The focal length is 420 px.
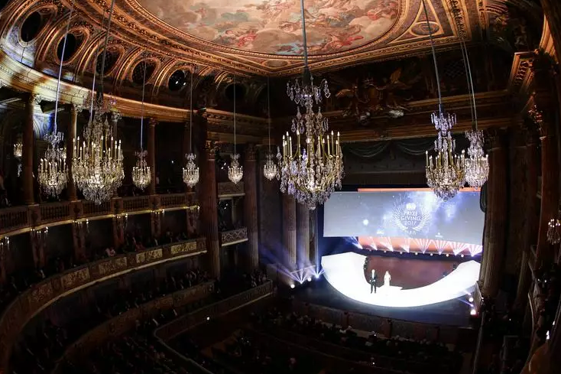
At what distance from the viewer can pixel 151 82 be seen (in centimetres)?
1683

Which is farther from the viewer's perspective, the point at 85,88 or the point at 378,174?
the point at 378,174

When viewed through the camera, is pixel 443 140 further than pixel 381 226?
No

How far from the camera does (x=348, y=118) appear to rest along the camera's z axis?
776 inches

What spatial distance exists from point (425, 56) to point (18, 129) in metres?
16.0

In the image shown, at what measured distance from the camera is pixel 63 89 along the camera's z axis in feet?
44.8

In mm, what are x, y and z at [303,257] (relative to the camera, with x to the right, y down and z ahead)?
(1167, 3684, 22354)

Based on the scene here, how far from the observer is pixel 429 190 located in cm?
2052

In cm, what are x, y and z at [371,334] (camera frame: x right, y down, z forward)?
(347, 565, 1659)

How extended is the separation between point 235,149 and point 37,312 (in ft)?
36.4

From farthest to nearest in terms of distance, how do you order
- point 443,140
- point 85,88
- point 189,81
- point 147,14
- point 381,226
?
point 381,226 → point 189,81 → point 85,88 → point 147,14 → point 443,140

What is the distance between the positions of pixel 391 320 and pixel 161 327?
9062 millimetres

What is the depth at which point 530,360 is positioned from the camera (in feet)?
10.6

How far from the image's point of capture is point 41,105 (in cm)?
1513

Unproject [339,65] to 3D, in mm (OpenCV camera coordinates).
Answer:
(2514, -5185, 17697)

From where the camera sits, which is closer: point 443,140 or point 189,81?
point 443,140

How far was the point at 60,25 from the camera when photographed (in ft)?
38.4

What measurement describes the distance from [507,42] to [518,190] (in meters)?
5.73

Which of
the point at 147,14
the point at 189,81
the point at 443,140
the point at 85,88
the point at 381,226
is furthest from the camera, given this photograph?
the point at 381,226

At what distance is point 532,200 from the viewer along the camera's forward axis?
13.8 m

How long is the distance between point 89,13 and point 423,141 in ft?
48.6

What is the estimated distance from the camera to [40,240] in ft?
44.4

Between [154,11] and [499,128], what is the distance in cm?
1316
